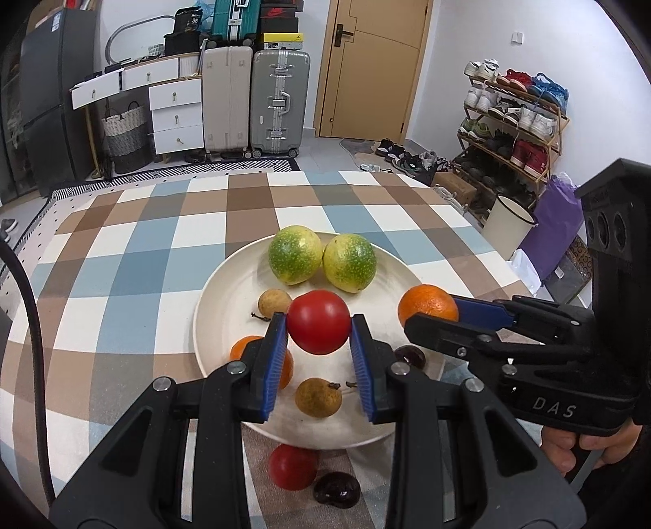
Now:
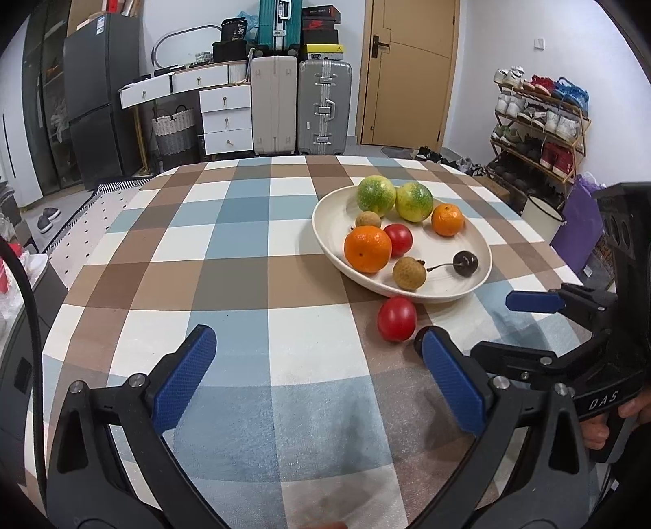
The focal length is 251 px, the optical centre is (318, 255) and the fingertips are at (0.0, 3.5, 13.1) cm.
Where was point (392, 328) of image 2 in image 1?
[285, 478]
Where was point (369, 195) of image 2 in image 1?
[282, 255]
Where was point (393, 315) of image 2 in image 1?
[286, 466]
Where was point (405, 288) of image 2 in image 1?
[312, 416]
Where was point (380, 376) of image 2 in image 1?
[275, 516]
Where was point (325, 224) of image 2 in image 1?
[220, 306]
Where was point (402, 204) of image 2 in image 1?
[330, 270]
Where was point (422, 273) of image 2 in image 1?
[336, 403]
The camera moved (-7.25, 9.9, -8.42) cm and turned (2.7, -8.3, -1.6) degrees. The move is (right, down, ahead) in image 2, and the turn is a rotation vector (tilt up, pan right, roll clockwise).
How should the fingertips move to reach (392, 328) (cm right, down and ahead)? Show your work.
In image 1: (285, 478)
Lens distortion: too large to triangulate
Depth by eye ≈ 19.7 cm
Right of the camera ≈ 6.2 cm
Down from the camera ≈ 6.1 cm
From the fingertips = (right, down, depth) − fingertips = (6.2, 6.1, 19.7) − (0.0, 3.5, 13.1) = (6.2, 2.6, 6.6) cm
Between the fingers? no
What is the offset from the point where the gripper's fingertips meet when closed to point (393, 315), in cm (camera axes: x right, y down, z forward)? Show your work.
In image 1: (286, 466)
Lens distortion: too large to triangulate
Depth by eye ≈ 19.9 cm
Right of the camera ≈ 6.2 cm
Down from the camera ≈ 5.0 cm
From the fingertips = (right, down, depth) − fingertips = (6.2, 5.0, 19.9) − (0.0, 3.5, 13.1) = (6.2, 1.5, 6.8) cm
Between the fingers? no
